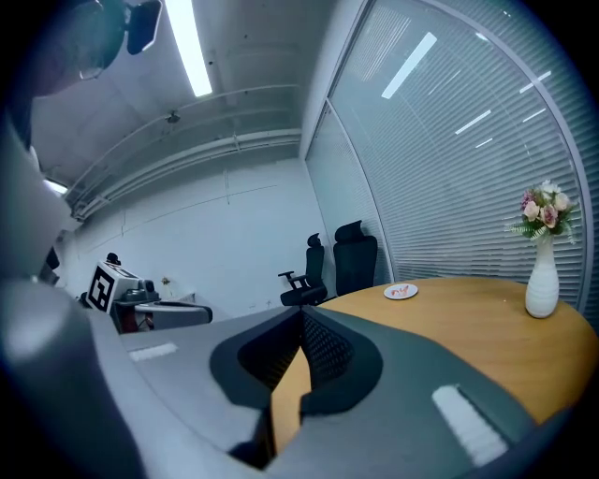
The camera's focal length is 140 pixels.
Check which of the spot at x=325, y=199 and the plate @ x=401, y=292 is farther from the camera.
the spot at x=325, y=199
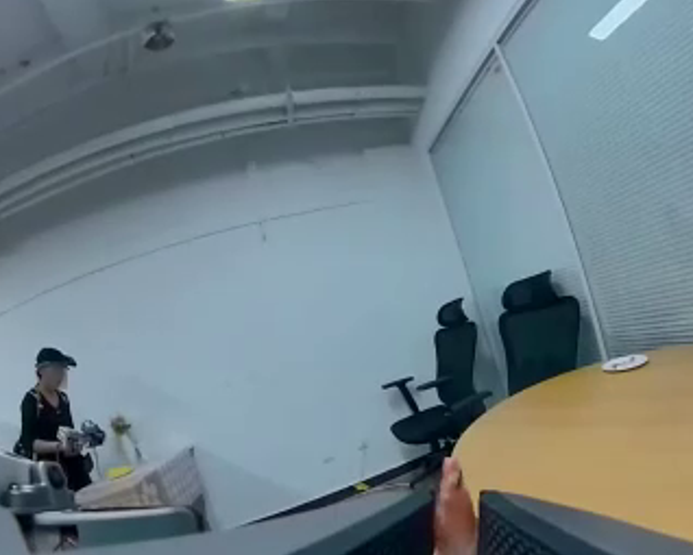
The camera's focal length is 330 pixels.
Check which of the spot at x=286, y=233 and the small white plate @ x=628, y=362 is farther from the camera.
the spot at x=286, y=233
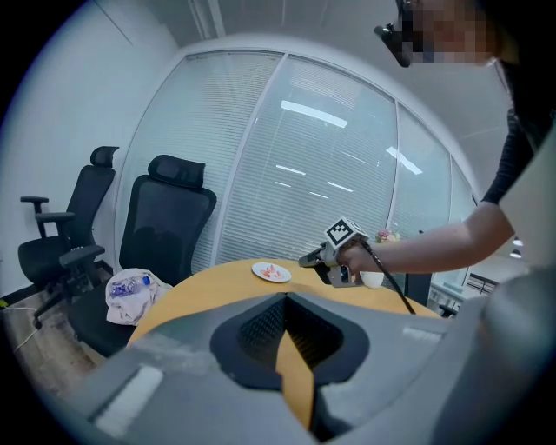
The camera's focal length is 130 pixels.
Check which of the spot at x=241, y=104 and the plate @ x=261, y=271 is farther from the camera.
the spot at x=241, y=104
